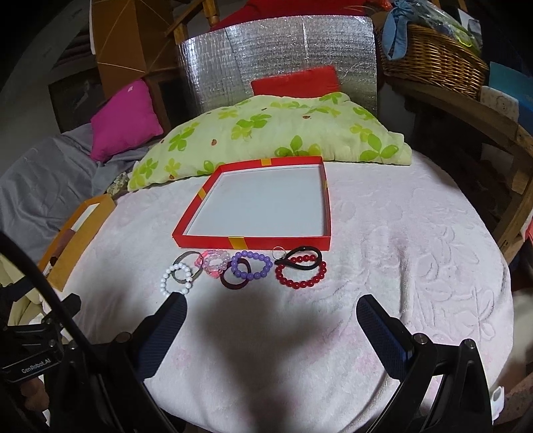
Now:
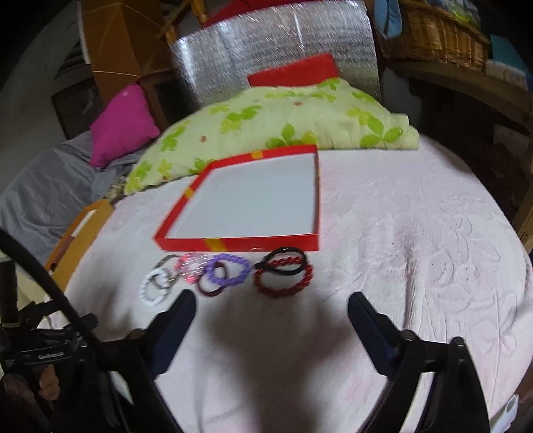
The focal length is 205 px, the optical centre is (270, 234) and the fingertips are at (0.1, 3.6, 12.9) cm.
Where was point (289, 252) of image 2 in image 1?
[306, 250]
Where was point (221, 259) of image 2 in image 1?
[243, 256]
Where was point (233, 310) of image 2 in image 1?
[258, 300]
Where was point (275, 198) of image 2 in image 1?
[287, 203]
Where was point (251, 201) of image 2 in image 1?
[264, 205]
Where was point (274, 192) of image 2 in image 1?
[285, 198]
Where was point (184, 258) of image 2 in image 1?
[204, 255]
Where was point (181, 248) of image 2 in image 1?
[200, 245]
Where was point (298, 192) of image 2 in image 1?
[307, 199]
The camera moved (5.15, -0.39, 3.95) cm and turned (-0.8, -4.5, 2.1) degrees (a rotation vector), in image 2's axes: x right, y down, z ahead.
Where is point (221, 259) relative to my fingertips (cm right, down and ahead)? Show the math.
In image 1: (243, 256)
Lens distortion: small
Without the rotation = (243, 256) rotated by (0.8, 4.5, -2.1) degrees = (260, 254)
Shift in x = 260 - 221 = 39 px
Pixels from centre = 260 - 270 = -10 px
Depth = (focal length × move right - pixels from centre × move ahead) / shift = (205 × 5.15 - (-10) × 3.95) / 39 = (1055.75 - (-39.5)) / 39 = 1095.25 / 39 = 28.1 cm
Right of the camera = (x - centre x) × depth / focal length = (221 - 270) × 28.1 / 205 = -6.7 cm
Down from the camera = (y - centre y) × depth / focal length = (259 - 234) × 28.1 / 205 = 3.4 cm
Offset = (right, down, depth) - fingertips = (-6.7, 3.4, 28.1) - (0.1, 3.6, 12.9) = (-6.8, -0.2, 15.2) cm
Between the fingers? no
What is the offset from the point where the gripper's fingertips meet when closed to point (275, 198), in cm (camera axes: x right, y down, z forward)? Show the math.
In image 1: (287, 203)
Lens distortion: small
Without the rotation = (287, 203) rotated by (0.8, 4.5, -2.1) degrees = (302, 199)
Shift in x = 302 - 275 = 27 px
Pixels from centre = 302 - 270 = 32 px
Depth = (focal length × move right - pixels from centre × move ahead) / shift = (205 × 5.15 - 32 × 3.95) / 27 = (1055.75 - 126.4) / 27 = 929.35 / 27 = 34.4 cm
Right of the camera = (x - centre x) × depth / focal length = (275 - 270) × 34.4 / 205 = 0.8 cm
Down from the camera = (y - centre y) × depth / focal length = (198 - 234) × 34.4 / 205 = -6.0 cm
Offset = (right, down, depth) - fingertips = (0.8, -6.0, 34.4) - (0.1, 3.6, 12.9) = (0.7, -9.6, 21.5) cm
Between the fingers? no
